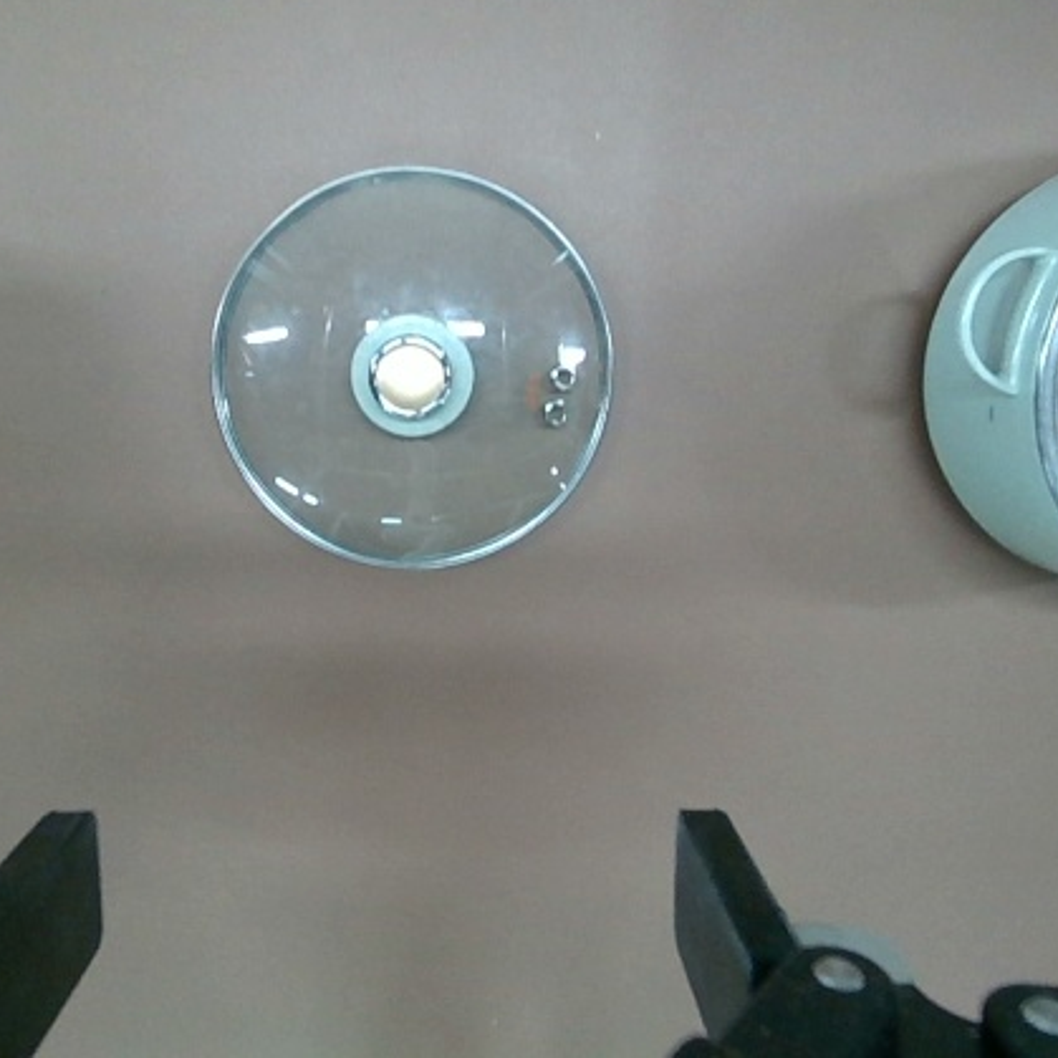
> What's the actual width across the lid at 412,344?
Approx. 23.8 cm.
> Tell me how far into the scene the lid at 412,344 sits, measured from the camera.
Approx. 53.5 cm.
